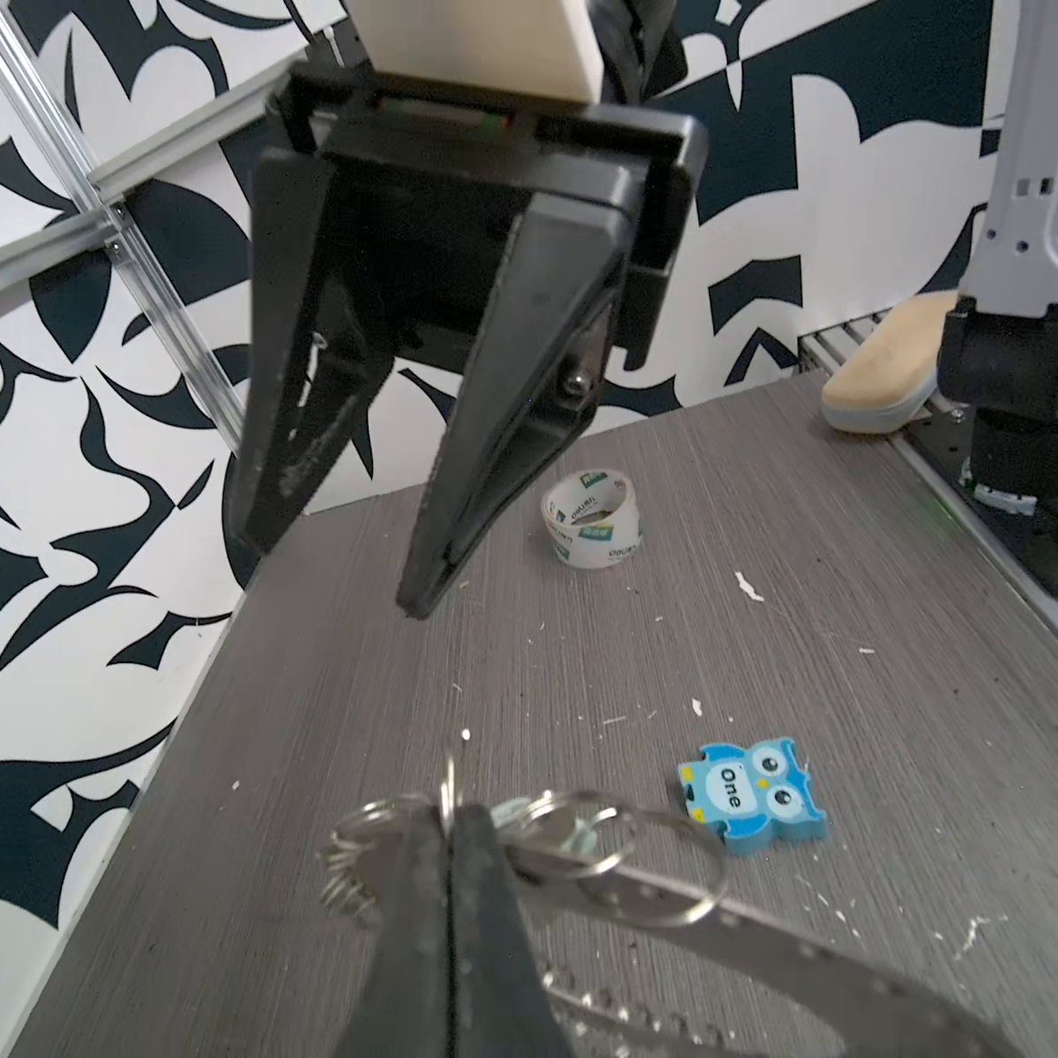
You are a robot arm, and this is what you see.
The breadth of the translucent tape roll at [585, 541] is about 8.0 cm.
